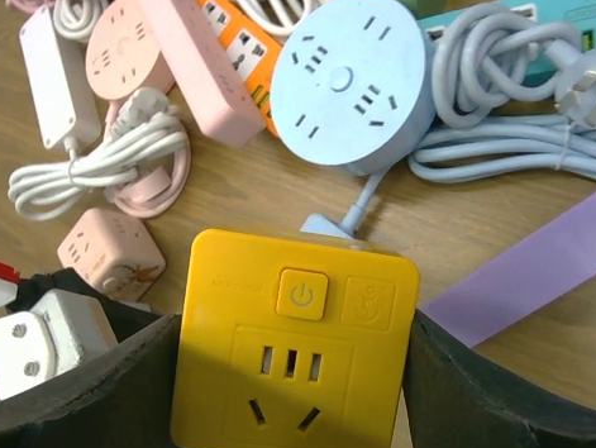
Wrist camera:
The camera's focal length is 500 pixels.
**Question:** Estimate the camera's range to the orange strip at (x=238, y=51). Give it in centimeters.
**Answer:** ~38.1 cm

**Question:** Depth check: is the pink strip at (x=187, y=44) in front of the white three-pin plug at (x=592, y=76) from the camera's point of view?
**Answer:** no

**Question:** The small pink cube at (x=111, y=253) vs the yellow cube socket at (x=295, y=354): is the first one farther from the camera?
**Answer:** yes

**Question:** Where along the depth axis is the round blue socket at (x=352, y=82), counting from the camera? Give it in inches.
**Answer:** ~11.1 in

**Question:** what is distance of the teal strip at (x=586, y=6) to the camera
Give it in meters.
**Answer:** ~0.261 m

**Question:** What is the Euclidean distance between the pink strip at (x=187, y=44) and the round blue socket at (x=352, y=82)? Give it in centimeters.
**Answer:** ~13.0 cm

